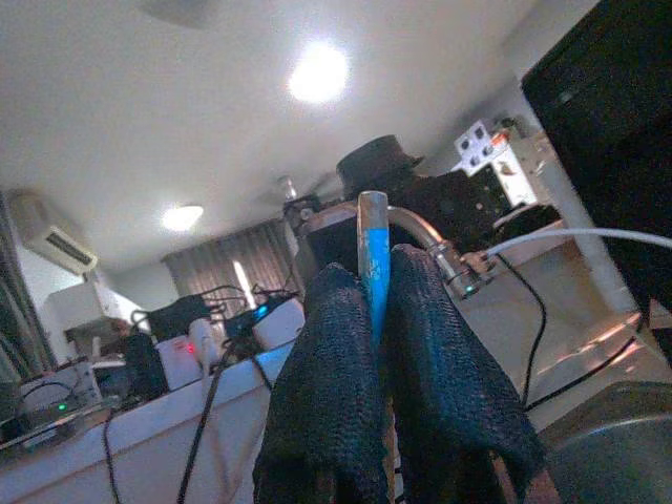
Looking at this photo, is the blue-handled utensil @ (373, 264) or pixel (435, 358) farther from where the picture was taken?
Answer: The blue-handled utensil @ (373, 264)
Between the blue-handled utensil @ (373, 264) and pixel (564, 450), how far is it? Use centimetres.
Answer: 54.5 cm
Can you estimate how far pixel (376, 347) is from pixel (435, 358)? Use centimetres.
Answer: 1.9 cm
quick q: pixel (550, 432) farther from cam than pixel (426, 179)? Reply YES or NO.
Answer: NO
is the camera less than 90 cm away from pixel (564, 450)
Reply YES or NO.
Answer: YES
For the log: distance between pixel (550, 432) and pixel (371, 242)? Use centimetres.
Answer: 56.0 cm
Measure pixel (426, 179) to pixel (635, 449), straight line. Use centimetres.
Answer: 47.0 cm
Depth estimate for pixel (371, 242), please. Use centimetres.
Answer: 8.9 cm
